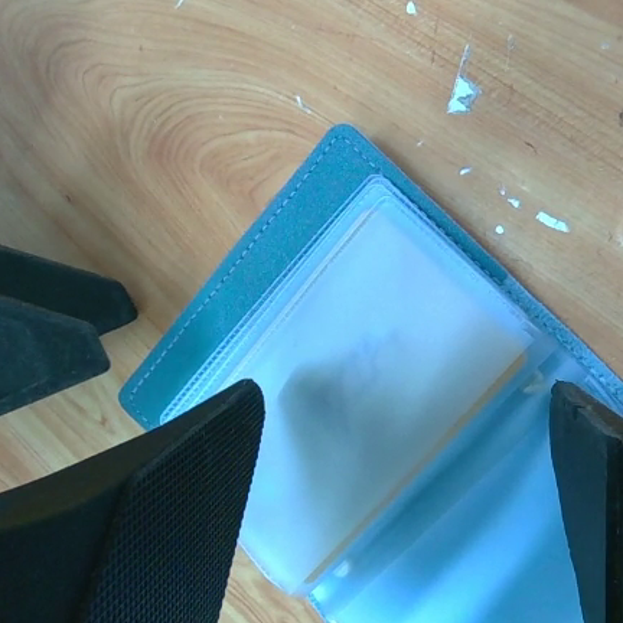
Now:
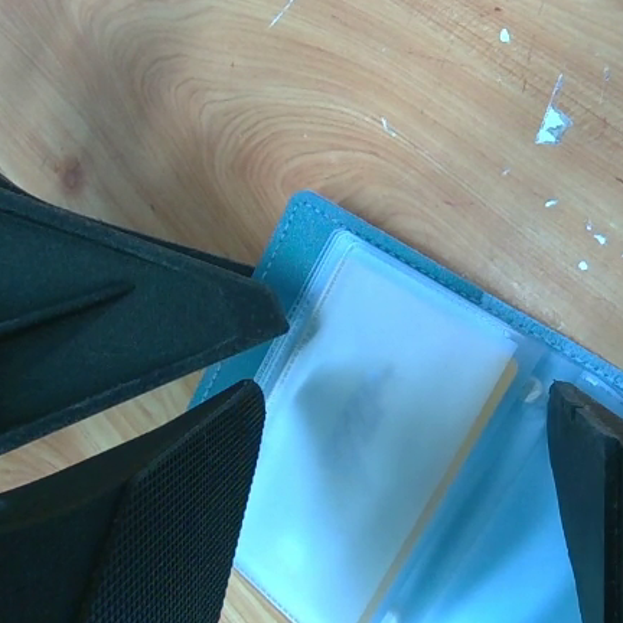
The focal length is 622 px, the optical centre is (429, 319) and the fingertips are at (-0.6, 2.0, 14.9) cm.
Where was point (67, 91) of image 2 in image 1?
out of view
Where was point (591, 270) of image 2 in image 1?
[508, 233]
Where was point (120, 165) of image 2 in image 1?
[30, 156]
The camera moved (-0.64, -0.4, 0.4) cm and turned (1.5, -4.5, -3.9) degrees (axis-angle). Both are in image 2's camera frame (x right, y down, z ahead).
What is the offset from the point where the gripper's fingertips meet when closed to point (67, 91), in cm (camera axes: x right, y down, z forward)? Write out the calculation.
Match in image 1: out of view, so can't triangulate
Estimated depth ≈ 22.5 cm
Right of the camera ≈ -13.3 cm
Down from the camera ≈ -8.4 cm
Offset = (right, down, depth) - fingertips = (-13.3, -8.4, 22.5) - (-0.6, 2.0, 14.9) = (-12.7, -10.4, 7.6) cm
Between the fingers? no
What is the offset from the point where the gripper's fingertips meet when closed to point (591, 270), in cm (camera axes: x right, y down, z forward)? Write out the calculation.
Match in image 1: (508, 233)
Lens distortion: small
Without the rotation = (508, 233) rotated by (-1.5, 4.5, 3.9) degrees = (563, 256)
Shift in x = 563 - 591 = -28 px
Pixels from centre = 563 - 429 = 134 px
Depth = (focal length * move right - pixels from centre * move ahead) / shift = (622 * (-0.64) - 134 * 0.4) / (-28) = (-398.08 - 53.6) / (-28) = -451.68 / (-28) = 16.1 cm
Right of the camera = (x - centre x) * depth / focal length = (591 - 429) * 16.1 / 622 = 4.2 cm
Down from the camera = (y - centre y) * depth / focal length = (270 - 319) * 16.1 / 622 = -1.3 cm
Offset = (right, down, depth) - fingertips = (4.2, -1.3, 16.1) - (-0.6, 2.0, 14.9) = (4.8, -3.3, 1.2) cm
Between the fingers? no
